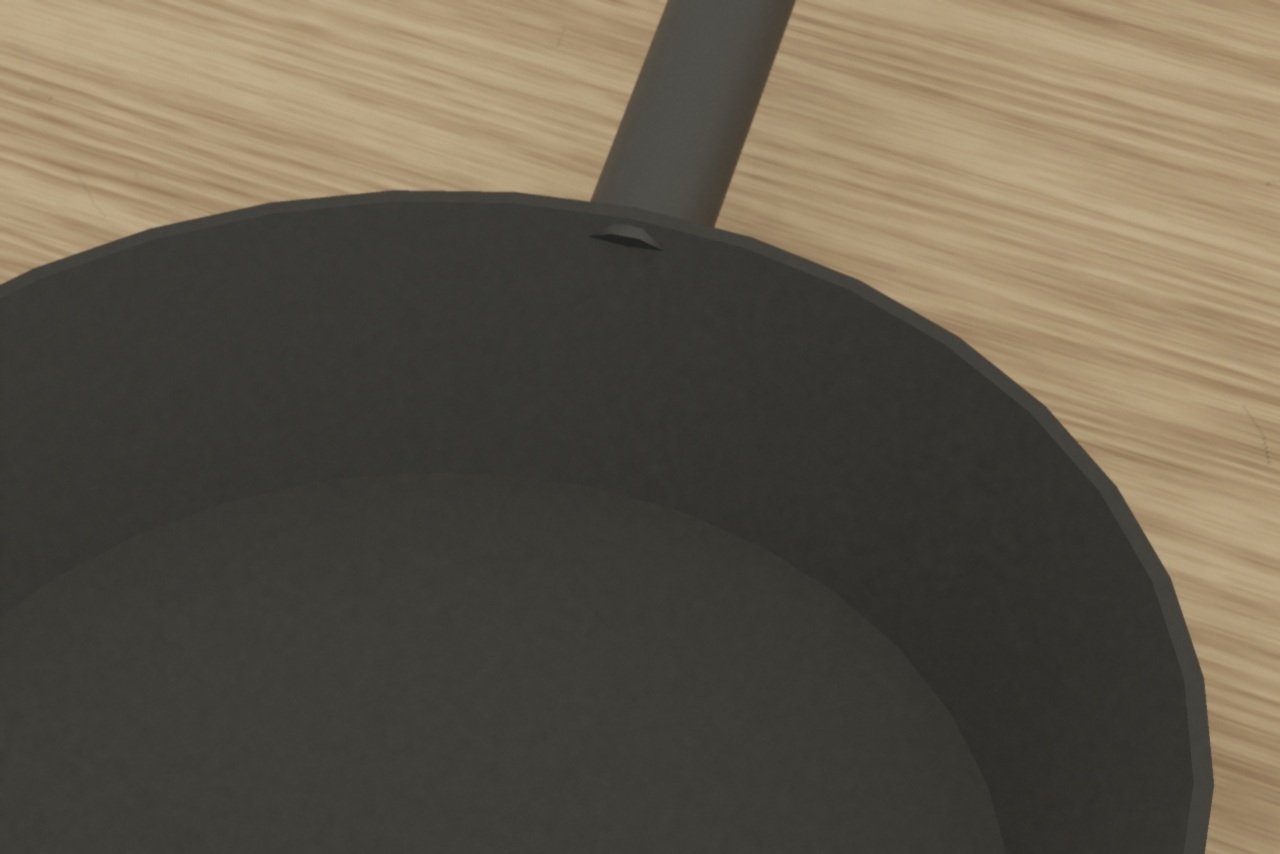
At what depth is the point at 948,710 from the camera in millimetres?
630

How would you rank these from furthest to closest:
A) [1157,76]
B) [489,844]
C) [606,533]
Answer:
1. [1157,76]
2. [606,533]
3. [489,844]

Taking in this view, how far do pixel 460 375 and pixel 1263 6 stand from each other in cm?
19.9

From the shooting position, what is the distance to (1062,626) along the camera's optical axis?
2.002ft

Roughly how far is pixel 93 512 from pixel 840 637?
12.8 cm

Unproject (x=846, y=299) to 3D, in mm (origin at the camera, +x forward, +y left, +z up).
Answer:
(643, -34, 21)

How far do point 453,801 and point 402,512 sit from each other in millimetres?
66

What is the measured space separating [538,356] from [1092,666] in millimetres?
118

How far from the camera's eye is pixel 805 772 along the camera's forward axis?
621 millimetres

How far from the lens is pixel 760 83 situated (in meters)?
0.685

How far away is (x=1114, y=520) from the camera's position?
0.604m

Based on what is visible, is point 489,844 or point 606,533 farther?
point 606,533

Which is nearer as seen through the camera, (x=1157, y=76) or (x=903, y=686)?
(x=903, y=686)

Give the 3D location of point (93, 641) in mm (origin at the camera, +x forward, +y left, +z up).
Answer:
(643, 90, -36)

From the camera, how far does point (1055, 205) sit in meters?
0.726

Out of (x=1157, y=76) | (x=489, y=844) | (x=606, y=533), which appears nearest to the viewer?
(x=489, y=844)

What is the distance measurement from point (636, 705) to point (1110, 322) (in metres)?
0.128

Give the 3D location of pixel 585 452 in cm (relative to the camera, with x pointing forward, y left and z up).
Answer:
(66.7, 0.9, -0.4)

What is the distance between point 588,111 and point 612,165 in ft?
0.266

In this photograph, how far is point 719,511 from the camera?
0.660 metres

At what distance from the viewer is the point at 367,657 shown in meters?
0.640

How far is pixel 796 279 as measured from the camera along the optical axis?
0.647 metres
